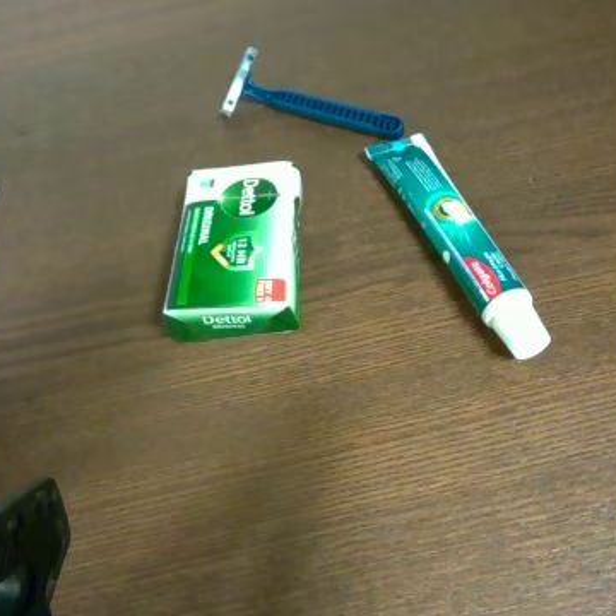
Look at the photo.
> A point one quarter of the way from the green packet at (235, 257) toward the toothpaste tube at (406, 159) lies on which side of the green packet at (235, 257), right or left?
right
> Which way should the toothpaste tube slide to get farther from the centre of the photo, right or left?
right
